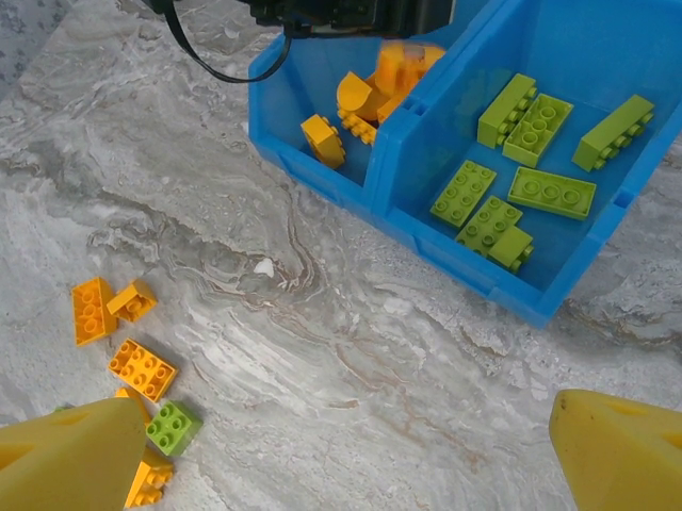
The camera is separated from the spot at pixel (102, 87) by 57.7 centimeters.
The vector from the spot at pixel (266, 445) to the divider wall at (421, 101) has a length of 29.3 centimeters.
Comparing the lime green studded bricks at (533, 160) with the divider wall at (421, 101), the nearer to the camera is the divider wall.
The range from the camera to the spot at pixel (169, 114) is 52.3 centimeters.
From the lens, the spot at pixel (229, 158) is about 47.1 centimeters away.
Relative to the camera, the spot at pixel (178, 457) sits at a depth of 34.8 centimeters.
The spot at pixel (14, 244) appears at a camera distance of 49.2 centimeters.
